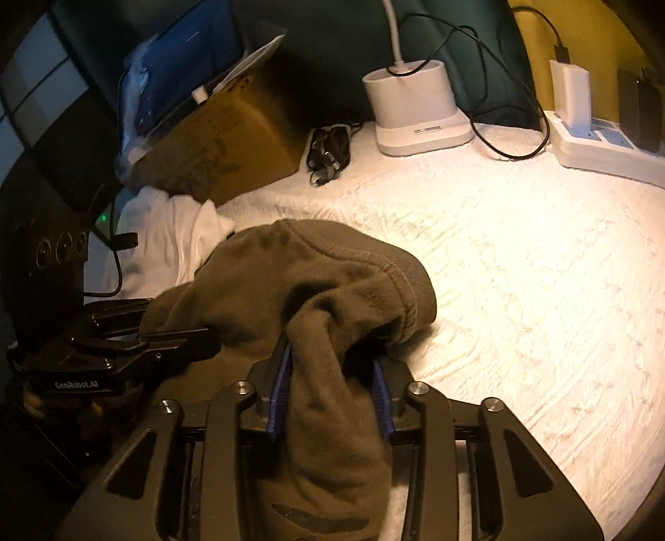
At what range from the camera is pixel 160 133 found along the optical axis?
226mm

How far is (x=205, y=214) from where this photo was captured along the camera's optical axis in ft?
0.72

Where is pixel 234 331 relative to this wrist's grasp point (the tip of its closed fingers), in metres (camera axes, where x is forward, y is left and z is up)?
(0.003, 0.053, 0.004)

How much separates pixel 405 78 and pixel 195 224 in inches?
9.68

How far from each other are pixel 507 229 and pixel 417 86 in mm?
167

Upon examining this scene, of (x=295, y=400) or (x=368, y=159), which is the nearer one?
(x=295, y=400)

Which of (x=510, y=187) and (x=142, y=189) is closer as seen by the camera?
(x=510, y=187)

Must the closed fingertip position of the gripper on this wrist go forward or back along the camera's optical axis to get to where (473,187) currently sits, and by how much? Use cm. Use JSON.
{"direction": "forward", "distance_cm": 3.0}

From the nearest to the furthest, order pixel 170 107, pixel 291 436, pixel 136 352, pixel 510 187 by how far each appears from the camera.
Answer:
1. pixel 291 436
2. pixel 136 352
3. pixel 510 187
4. pixel 170 107

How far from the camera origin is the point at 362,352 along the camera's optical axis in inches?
3.97

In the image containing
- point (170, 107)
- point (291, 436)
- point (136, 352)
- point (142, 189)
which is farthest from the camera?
point (142, 189)

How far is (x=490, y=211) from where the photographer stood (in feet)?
0.46

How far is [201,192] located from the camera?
0.30 metres

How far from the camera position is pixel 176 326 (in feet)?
0.46

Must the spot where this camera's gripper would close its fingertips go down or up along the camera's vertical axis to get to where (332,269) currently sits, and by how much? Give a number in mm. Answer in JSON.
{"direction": "up", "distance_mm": 38}

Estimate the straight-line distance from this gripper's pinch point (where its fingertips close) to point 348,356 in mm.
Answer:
29

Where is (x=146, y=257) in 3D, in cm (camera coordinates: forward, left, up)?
(24.3, 21.3, 1.6)

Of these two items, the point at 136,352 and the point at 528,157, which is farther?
the point at 528,157

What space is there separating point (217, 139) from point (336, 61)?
0.545 ft

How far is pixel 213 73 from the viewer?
0.597 feet

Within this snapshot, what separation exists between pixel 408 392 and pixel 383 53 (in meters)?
0.30

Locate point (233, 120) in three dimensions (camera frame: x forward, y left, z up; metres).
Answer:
(0.220, 0.099, 0.157)

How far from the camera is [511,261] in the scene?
0.12m

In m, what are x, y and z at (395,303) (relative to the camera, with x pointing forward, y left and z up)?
(0.094, -0.025, -0.012)

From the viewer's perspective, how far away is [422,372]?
0.11 metres

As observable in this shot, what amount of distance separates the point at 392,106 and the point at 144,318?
28.7 cm

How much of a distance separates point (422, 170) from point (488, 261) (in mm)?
107
